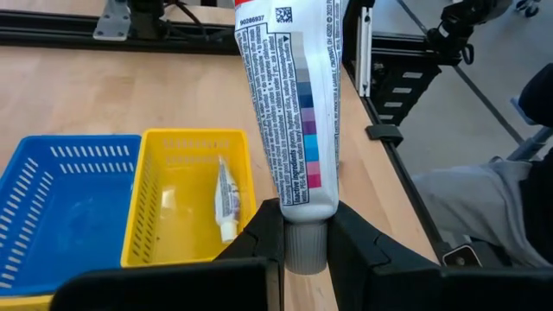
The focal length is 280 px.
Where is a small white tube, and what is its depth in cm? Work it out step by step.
Location: (227, 195)
Opposite edges: (215, 199), (238, 199)
Apparent size = 238 - 215 = 23 px
Real size: about 2.5 cm
Distance = focal length * real size / apparent size = 280 * 2.5 / 23 = 30.4 cm
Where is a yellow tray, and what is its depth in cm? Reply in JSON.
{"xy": [174, 232], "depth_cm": 30.0}
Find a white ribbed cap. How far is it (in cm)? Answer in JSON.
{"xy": [306, 234], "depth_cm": 8.8}
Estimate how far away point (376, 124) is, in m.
0.454
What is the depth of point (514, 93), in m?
2.021
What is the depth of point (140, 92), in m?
0.418
